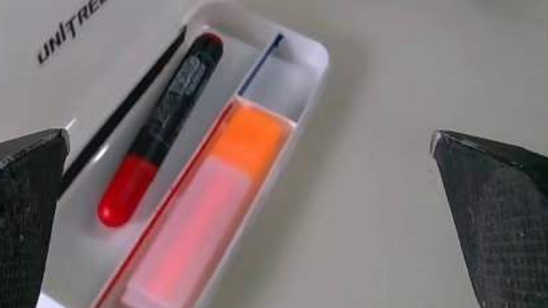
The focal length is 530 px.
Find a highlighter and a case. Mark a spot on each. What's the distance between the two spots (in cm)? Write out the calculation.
Highlighter: pixel (202, 221), depth: about 24.0 cm
Case: pixel (69, 36), depth: about 24.1 cm
Difference in the image plane: about 10.4 cm
Depth difference = 24.1 - 24.0 = 0.1 cm
Distance = sqrt(difference in the image plane^2 + depth difference^2) = sqrt(10.4^2 + 0.1^2) = 10.4 cm
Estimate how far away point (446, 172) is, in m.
0.097
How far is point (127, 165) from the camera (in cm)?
24.9
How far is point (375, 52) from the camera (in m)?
0.333
